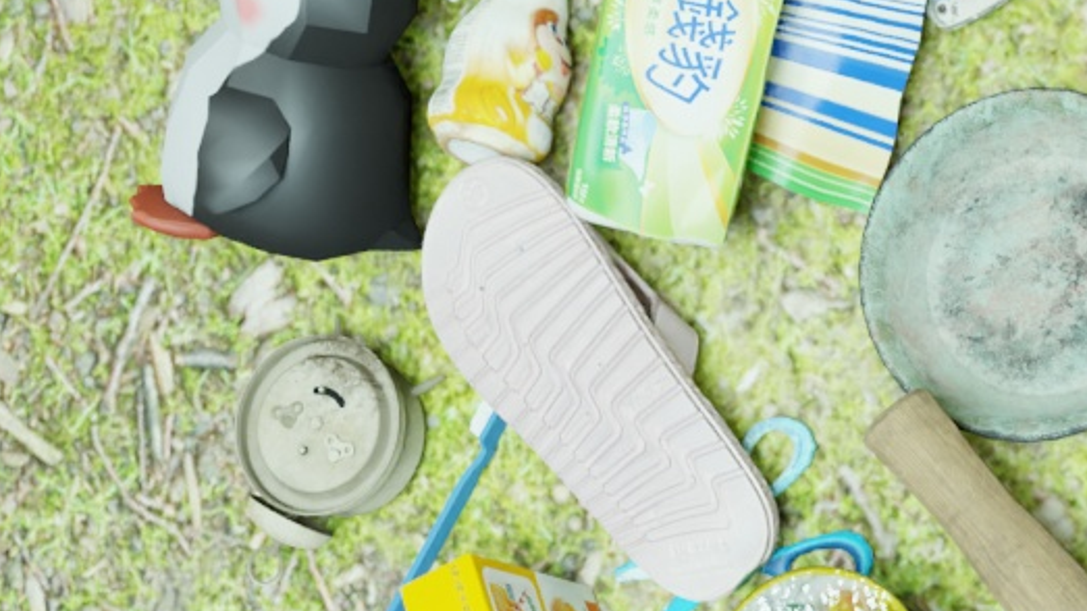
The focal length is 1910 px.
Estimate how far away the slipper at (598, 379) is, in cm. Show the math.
Opposite edges: (436, 200), (763, 560)
Real size across the view ≈ 23.7 cm
Size in the image = √((763 − 436)² + (560 − 200)²) = 486 px
Distance = focal length × real size ÷ size in the image = 1910 × 23.7 ÷ 486 = 93.1 cm
